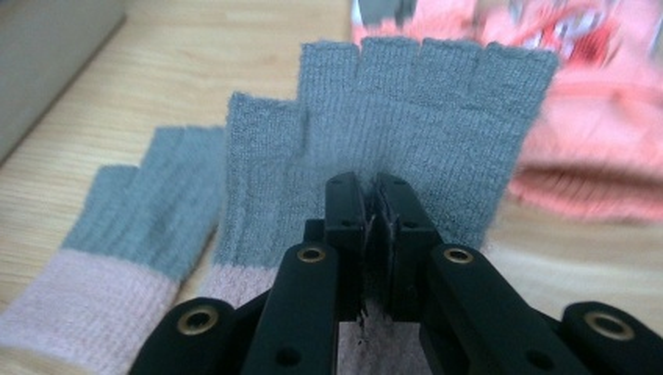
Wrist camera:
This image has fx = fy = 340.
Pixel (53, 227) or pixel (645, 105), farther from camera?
pixel (53, 227)

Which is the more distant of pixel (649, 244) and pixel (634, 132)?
pixel (649, 244)

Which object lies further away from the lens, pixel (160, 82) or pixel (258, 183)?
pixel (160, 82)

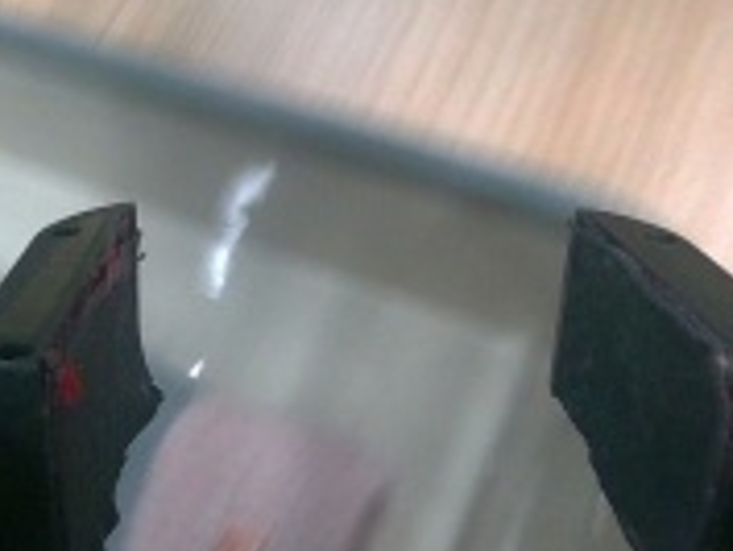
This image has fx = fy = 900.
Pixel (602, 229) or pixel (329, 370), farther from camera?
pixel (329, 370)

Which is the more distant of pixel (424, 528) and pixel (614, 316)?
pixel (424, 528)

